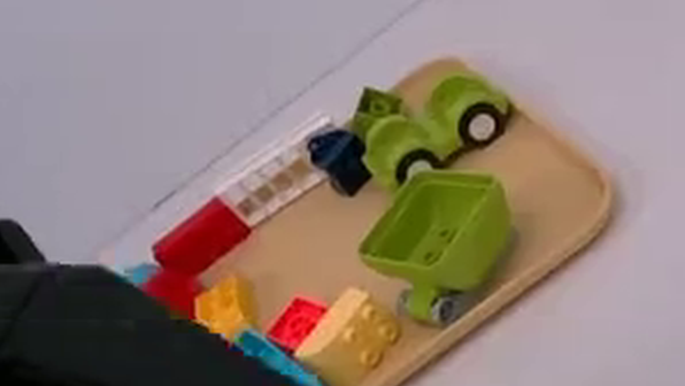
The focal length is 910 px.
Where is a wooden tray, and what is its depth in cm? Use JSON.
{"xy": [297, 251], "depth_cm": 60.4}
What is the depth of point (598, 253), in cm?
45.4
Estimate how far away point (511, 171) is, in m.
0.54
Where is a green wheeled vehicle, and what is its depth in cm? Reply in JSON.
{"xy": [460, 228], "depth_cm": 43.9}
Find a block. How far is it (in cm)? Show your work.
Pixel: (352, 336)
Opposite edges: (320, 378), (379, 304)
Span in pixels = sqrt((379 - 320)^2 + (378 - 304)^2) = 95 px
True span: about 4.9 cm
Depth = focal length * true span / span in pixels = 910 * 4.9 / 95 = 46.9 cm
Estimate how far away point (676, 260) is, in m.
0.42
